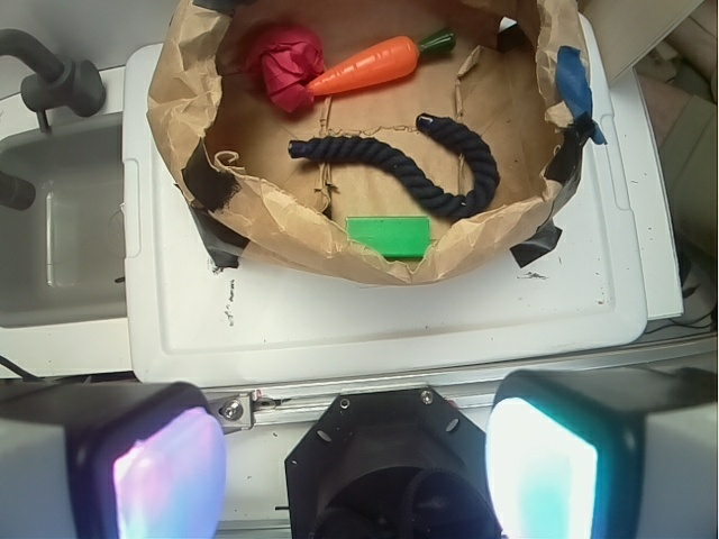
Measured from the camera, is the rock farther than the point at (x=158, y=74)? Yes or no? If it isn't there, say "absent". absent
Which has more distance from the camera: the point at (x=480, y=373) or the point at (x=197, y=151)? the point at (x=480, y=373)
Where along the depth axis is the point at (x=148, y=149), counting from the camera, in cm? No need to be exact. 31cm
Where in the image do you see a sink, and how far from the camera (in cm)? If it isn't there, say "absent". (x=55, y=225), 35cm
